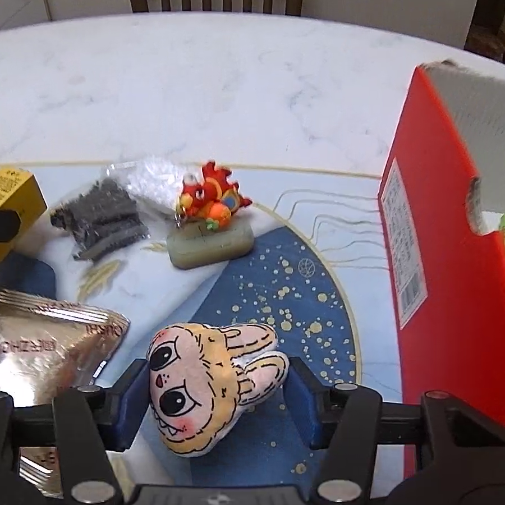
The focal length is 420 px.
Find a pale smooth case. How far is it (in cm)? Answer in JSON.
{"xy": [210, 242], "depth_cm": 24.4}
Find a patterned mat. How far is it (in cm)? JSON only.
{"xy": [278, 287], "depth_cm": 24.3}
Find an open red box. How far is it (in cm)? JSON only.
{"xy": [446, 231], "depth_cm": 16.6}
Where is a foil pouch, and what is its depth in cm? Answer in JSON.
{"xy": [25, 360], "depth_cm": 18.8}
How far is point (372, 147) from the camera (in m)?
0.31
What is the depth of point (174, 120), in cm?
33.5
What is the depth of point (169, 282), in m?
0.25
